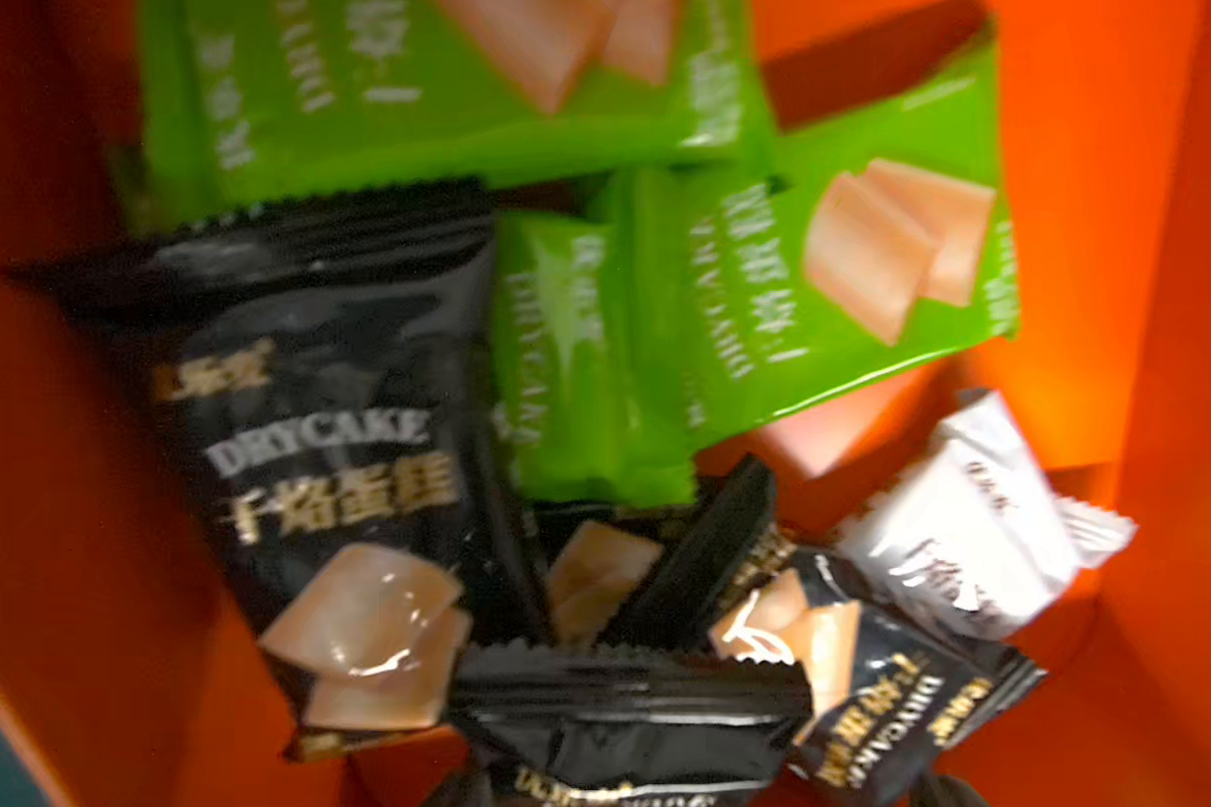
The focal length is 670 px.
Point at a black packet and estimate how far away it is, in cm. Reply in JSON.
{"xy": [291, 325], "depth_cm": 8.4}
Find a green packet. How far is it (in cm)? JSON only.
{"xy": [405, 22], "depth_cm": 8.0}
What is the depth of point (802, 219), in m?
0.105
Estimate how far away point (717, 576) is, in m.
0.116
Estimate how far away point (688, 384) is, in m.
0.111
